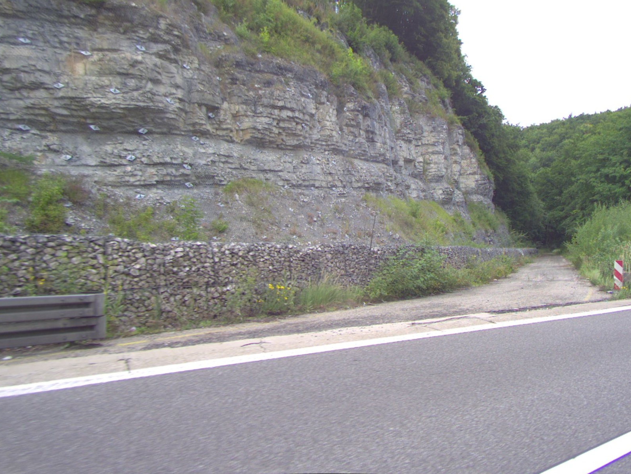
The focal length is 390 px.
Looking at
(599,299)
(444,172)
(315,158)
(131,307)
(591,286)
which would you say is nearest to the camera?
(131,307)

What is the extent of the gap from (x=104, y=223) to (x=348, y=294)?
27.6ft

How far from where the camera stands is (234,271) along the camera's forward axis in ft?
28.5

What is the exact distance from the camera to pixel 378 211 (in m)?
23.2

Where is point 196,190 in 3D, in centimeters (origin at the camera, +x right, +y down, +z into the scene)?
(-483, -181, 1609)

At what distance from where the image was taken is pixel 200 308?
26.4 feet

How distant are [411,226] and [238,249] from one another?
17535 mm

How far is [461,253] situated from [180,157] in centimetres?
1280

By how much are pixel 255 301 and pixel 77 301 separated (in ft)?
12.2

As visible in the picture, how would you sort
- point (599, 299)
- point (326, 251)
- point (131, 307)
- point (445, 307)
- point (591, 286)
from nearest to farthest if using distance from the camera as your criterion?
point (131, 307) < point (445, 307) < point (326, 251) < point (599, 299) < point (591, 286)

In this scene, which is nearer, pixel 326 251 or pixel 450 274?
pixel 326 251

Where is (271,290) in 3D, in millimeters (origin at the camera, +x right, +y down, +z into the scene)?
(-979, 1158, 8878)

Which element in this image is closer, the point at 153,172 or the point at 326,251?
the point at 326,251

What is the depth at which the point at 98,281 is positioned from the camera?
6.98m

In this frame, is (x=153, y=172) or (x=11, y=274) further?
(x=153, y=172)

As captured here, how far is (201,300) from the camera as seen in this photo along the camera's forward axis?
319 inches

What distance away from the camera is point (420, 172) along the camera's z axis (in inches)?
1571

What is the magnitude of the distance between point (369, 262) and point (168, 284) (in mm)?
6112

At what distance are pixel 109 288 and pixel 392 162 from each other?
86.1 ft

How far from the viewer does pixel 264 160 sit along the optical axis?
19.4m

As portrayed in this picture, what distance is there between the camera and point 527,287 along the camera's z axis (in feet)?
48.6

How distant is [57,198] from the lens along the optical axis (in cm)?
1282

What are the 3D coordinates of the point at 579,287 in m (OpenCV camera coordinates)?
(10.33, 1.89, 14.67)
